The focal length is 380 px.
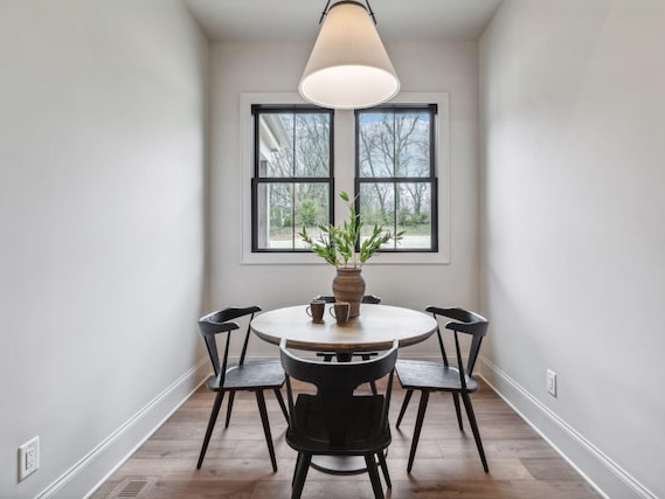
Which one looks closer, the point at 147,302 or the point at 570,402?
the point at 570,402

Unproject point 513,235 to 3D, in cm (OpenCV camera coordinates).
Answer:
(123, -10, 258)

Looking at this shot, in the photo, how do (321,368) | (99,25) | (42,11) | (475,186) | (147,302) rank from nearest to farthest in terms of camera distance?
1. (321,368)
2. (42,11)
3. (99,25)
4. (147,302)
5. (475,186)

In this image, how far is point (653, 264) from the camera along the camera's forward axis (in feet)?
4.58

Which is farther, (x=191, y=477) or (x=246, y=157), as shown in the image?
(x=246, y=157)

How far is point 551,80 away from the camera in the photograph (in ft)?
6.82

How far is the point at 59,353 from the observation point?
157 cm

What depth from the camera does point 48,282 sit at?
1.51 m

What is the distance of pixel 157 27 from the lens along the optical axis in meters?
2.39

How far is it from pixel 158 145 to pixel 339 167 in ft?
4.67

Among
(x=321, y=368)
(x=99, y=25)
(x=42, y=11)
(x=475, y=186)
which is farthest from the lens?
(x=475, y=186)

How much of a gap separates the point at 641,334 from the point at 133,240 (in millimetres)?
2396

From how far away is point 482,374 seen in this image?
3177 mm

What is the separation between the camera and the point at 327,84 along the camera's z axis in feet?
6.64

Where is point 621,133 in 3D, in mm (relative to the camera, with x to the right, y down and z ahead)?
(1190, -477, 1548)

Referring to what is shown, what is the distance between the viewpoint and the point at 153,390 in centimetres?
233

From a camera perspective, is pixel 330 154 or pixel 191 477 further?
pixel 330 154

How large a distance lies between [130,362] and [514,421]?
2.29 meters

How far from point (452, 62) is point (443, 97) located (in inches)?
12.2

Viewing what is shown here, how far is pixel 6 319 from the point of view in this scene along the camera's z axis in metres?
1.34

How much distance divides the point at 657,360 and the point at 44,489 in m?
2.37

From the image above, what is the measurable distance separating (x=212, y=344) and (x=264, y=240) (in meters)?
1.54

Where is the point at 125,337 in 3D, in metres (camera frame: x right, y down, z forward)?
(-1.07, 0.45, 2.03)
